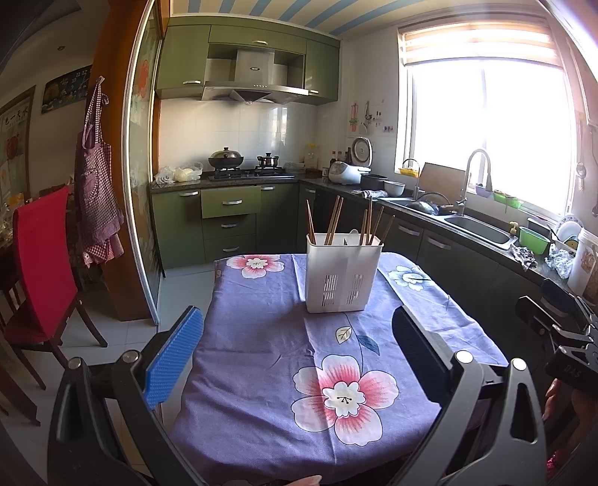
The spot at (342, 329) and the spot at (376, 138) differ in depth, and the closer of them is the spot at (342, 329).
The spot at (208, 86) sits 142 centimeters from the camera.
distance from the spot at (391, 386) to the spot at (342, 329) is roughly 16 centimeters
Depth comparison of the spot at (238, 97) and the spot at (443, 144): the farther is the spot at (238, 97).
